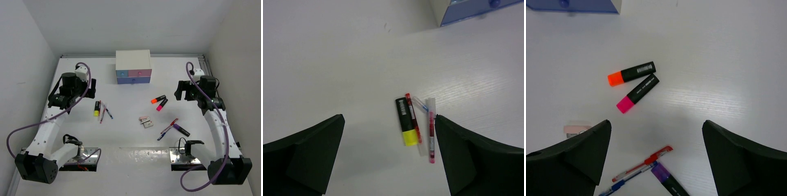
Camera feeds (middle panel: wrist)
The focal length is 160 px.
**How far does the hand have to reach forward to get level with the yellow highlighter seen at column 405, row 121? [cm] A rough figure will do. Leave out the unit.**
10

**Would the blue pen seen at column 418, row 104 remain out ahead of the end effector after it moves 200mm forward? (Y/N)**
N

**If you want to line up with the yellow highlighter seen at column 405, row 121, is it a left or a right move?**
right

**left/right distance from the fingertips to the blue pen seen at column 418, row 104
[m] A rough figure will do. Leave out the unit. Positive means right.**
0.06

